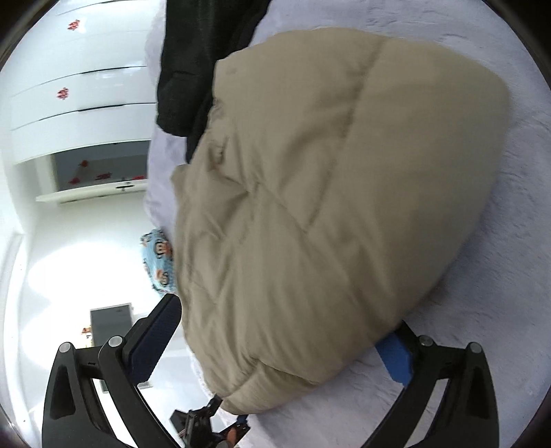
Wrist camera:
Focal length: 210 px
(1) What distance is point (209, 262) from the camera at?
Options: 439 mm | 280 mm | 688 mm | 178 mm
Solution: 178 mm
(2) What depth does the camera see point (256, 163) at?
Options: 319 mm | 195 mm | 119 mm
Solution: 119 mm
(3) Measure the straight-line distance from point (256, 163) to point (186, 382).
Options: 8934 mm | 2896 mm | 1649 mm | 5086 mm
Solution: 1649 mm
(4) What's the depth of point (314, 299) in this frame?
Options: 88 mm | 178 mm
Solution: 88 mm
